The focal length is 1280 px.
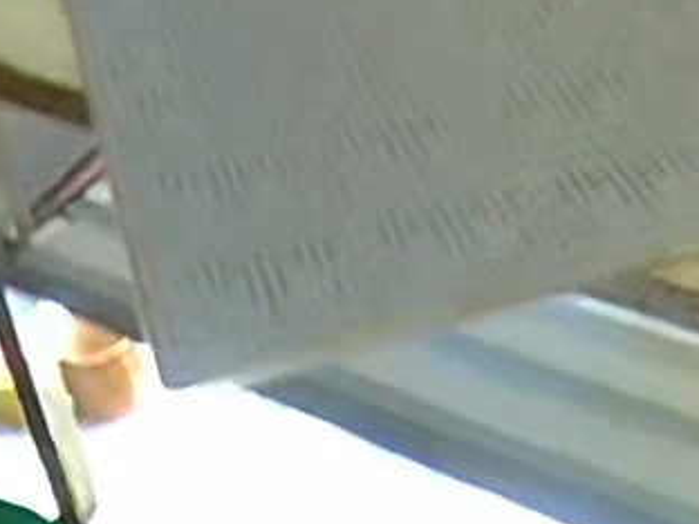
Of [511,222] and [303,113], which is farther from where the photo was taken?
[303,113]

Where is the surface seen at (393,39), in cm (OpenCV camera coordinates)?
(2.8, -14.3, 83.8)

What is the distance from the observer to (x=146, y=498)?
120.4 cm

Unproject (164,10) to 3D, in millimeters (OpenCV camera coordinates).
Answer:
(-124, -169, 876)

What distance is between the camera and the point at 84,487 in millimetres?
1189

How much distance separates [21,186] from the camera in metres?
0.985

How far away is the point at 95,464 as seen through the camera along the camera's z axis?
1.194 m

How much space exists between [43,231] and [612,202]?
505mm

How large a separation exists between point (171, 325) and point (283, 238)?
0.262 feet

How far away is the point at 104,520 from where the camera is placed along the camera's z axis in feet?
3.912

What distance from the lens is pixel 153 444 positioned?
1.208m

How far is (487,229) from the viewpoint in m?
0.664

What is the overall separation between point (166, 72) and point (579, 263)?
1.010ft

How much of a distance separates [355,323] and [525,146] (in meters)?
0.158

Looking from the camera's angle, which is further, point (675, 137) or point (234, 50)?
point (234, 50)

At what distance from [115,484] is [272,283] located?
60.7cm

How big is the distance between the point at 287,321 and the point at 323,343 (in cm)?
2.2

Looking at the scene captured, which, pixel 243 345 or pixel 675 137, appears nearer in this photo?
pixel 243 345

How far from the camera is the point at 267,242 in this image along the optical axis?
672 millimetres

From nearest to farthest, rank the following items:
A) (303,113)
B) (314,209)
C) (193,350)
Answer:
(193,350), (314,209), (303,113)

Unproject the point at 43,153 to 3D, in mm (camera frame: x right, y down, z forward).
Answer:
(-230, -81, 975)

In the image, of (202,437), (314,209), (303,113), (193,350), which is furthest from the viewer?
(202,437)

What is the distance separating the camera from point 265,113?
77.3 centimetres
